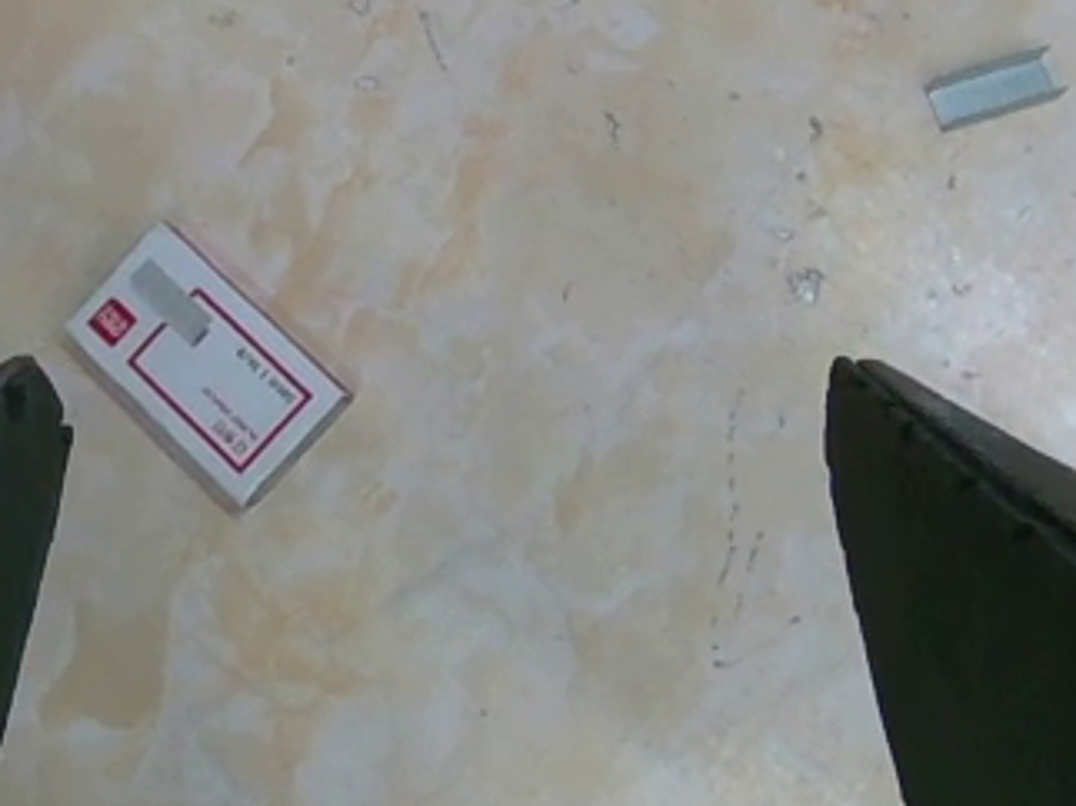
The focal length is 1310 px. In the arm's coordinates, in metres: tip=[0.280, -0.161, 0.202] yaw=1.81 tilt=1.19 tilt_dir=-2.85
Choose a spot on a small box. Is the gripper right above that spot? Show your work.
Small box: at (171, 334)
Spot straight below the gripper: (546, 538)
Gap right in the image: about -0.094 m
Gap up in the image: about 0.050 m
Image right, in the arm's axes = (cos(yaw), sin(yaw)) = (cos(1.81), sin(1.81)) = (-0.237, 0.972)
Image up, in the arm's axes = (-sin(yaw), cos(yaw)) = (-0.972, -0.237)
Move = gap right * image right + gap up * image up = -0.094 * (-0.237, 0.972) + 0.050 * (-0.972, -0.237) = (-0.026, -0.103) m
Target = tip + move = (0.280, -0.161) + (-0.026, -0.103) = (0.254, -0.264) m
Length of the move = sqrt((-0.026)^2 + (-0.103)^2) = 0.106 m
Lined up (within 0.02 m)? 0.106 >= 0.02, so no
